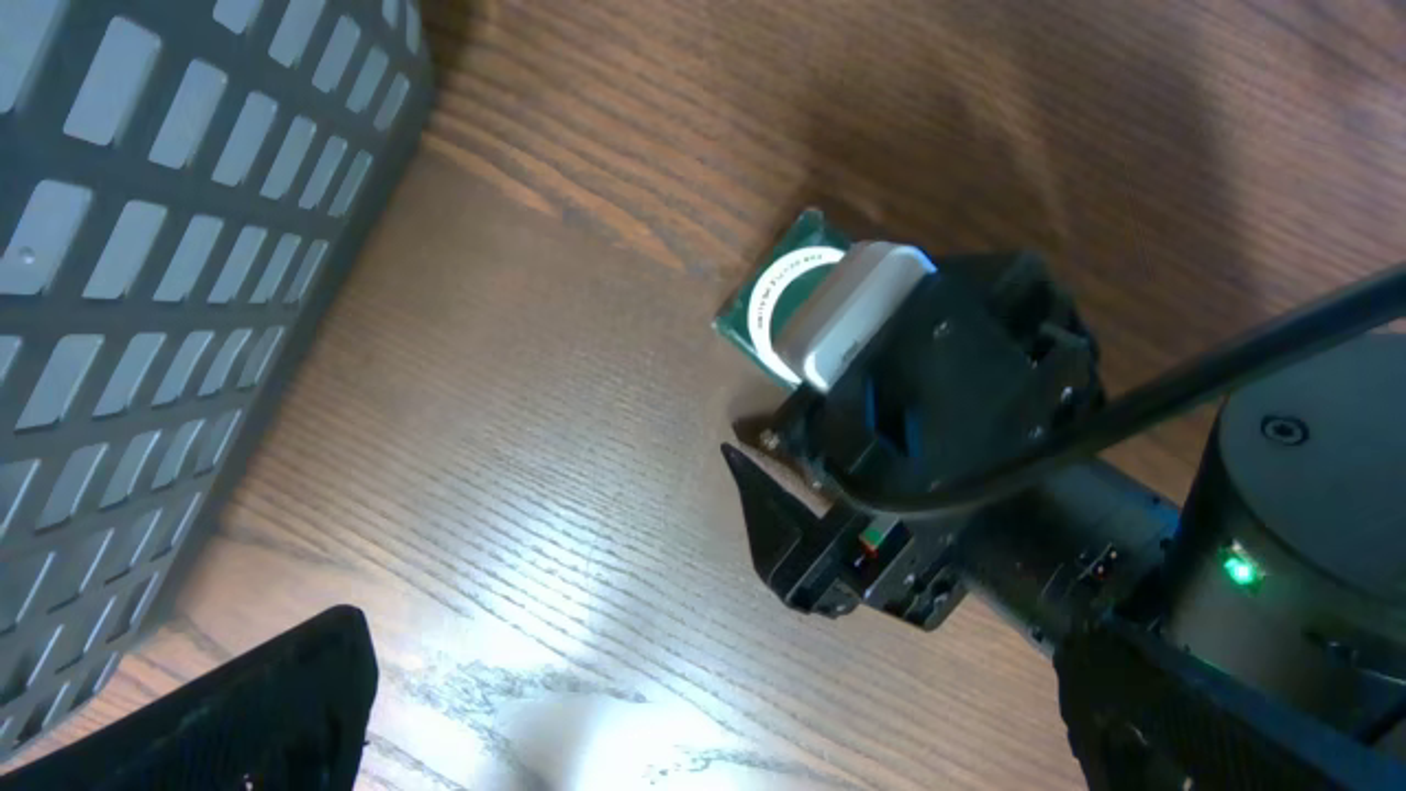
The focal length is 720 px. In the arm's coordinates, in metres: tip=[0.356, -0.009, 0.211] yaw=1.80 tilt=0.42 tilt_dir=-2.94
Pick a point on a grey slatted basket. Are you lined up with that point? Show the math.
Grey slatted basket: at (211, 119)
Going straight down, the gripper lands at: (700, 457)
Error right in the picture ≈ -0.123 m
Error up in the picture ≈ 0.099 m
Picture right, in the arm's axes = (cos(yaw), sin(yaw)) = (cos(1.80), sin(1.80)) = (-0.227, 0.974)
Picture up, in the arm's axes = (-sin(yaw), cos(yaw)) = (-0.974, -0.227)
Move = error right × picture right + error up × picture up = -0.123 × (-0.227, 0.974) + 0.099 × (-0.974, -0.227) = (-0.069, -0.142) m
Goal = tip + move = (0.356, -0.009) + (-0.069, -0.142) = (0.287, -0.151) m
Length of the move = √((-0.069)² + (-0.142)²) = 0.158 m
Lined up (within 0.02 m)? 0.158 ≥ 0.02, so no
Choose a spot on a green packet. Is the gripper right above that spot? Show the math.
Green packet: at (813, 244)
Going straight down, the gripper lands at: (700, 457)
Error right in the picture ≈ 0.045 m
Error up in the picture ≈ 0.089 m
Picture right, in the arm's axes = (cos(yaw), sin(yaw)) = (cos(1.80), sin(1.80)) = (-0.227, 0.974)
Picture up, in the arm's axes = (-sin(yaw), cos(yaw)) = (-0.974, -0.227)
Move = error right × picture right + error up × picture up = 0.045 × (-0.227, 0.974) + 0.089 × (-0.974, -0.227) = (-0.097, 0.024) m
Goal = tip + move = (0.356, -0.009) + (-0.097, 0.024) = (0.259, 0.015) m
Length of the move = √((-0.097)² + 0.024²) = 0.100 m
Lined up (within 0.02 m)? 0.100 ≥ 0.02, so no
